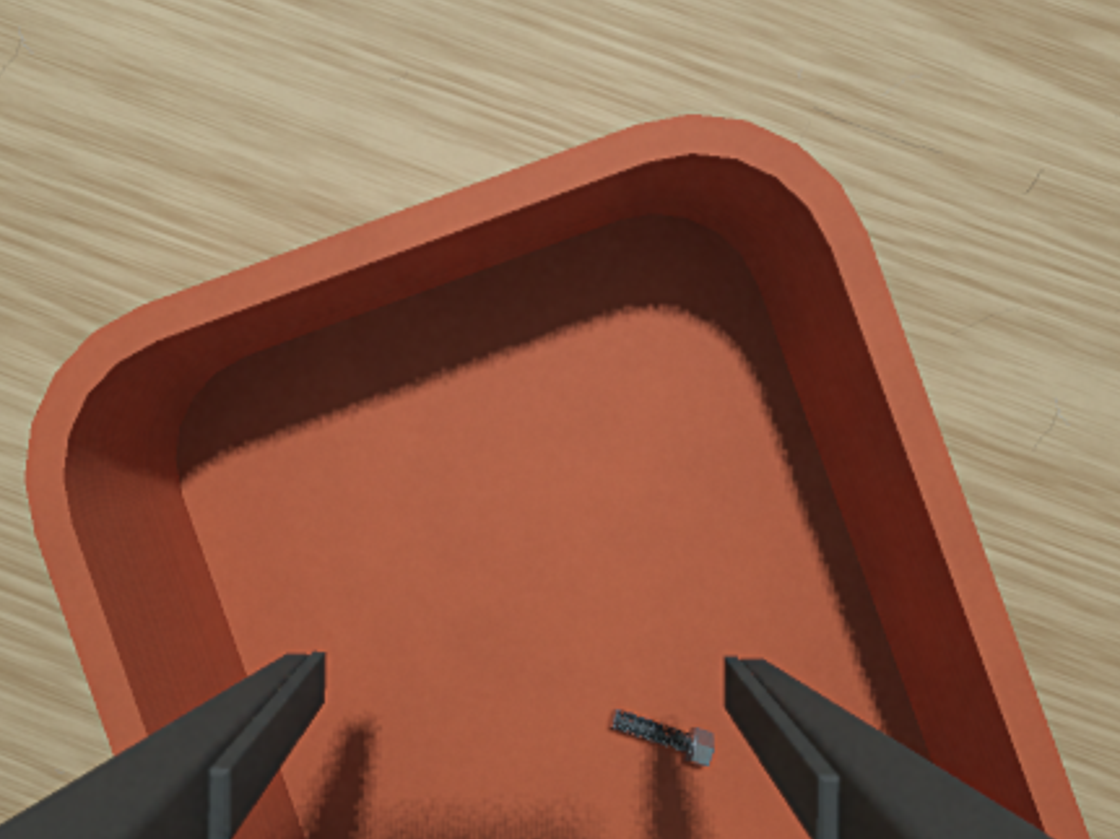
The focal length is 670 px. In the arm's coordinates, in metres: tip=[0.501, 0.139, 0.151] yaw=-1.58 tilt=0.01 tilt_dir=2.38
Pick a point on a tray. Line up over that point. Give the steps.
Tray: at (536, 572)
Going straight down, the gripper lands at: (526, 586)
Error right in the picture ≈ 0.003 m
Error up in the picture ≈ 0.003 m
Picture right, in the arm's axes = (cos(yaw), sin(yaw)) = (cos(-1.58), sin(-1.58)) = (-0.009, -1.000)
Picture up, in the arm's axes = (-sin(yaw), cos(yaw)) = (1.000, -0.009)
Move = error right × picture right + error up × picture up = 0.003 × (-0.009, -1.000) + 0.003 × (1.000, -0.009) = (0.003, -0.003) m
New position = tip + move = (0.501, 0.139) + (0.003, -0.003) = (0.504, 0.136) m
Length of the move = √(0.003² + (-0.003)²) = 0.004 m
Lined up to begin with (within 0.02 m)? 0.004 < 0.02, so yes
